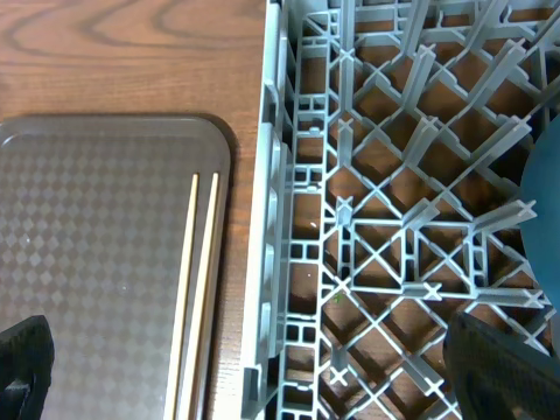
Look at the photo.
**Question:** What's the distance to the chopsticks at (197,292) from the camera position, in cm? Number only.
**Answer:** 33.6

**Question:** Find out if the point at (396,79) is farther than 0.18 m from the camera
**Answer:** Yes

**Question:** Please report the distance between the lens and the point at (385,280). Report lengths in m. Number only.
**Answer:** 0.313

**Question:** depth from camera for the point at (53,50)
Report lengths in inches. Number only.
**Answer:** 16.7

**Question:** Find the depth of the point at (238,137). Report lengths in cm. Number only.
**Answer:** 36.8

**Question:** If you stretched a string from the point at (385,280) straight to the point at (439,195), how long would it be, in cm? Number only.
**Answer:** 8.0

